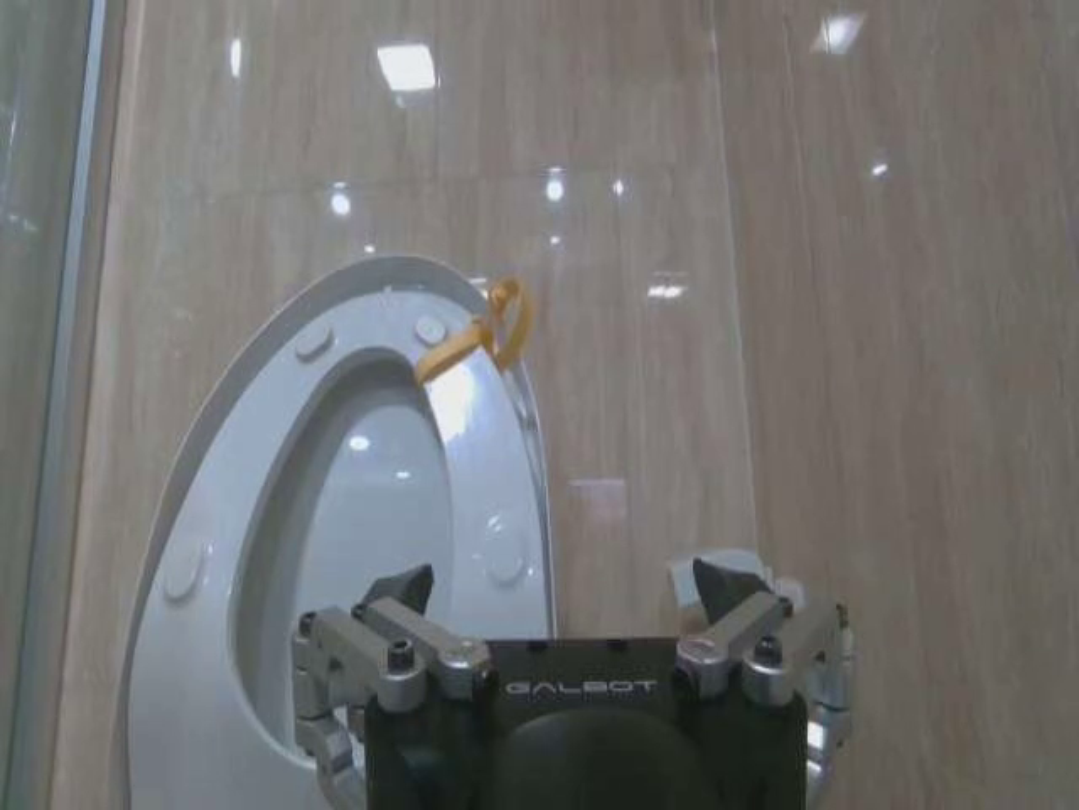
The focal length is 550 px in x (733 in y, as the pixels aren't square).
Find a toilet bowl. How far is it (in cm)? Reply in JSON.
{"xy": [331, 473], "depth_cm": 58.2}
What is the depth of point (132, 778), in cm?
45.1
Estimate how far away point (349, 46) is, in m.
0.974
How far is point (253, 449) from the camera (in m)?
0.544
